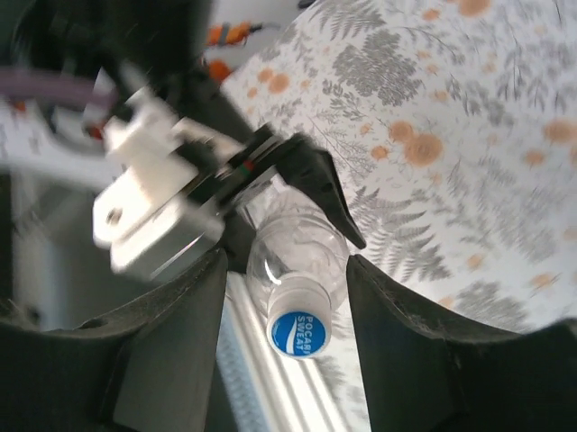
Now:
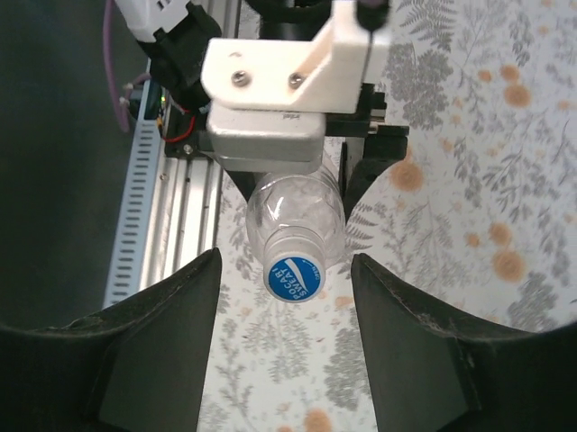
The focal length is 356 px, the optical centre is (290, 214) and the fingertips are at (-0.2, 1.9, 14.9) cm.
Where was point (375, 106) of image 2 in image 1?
[263, 139]
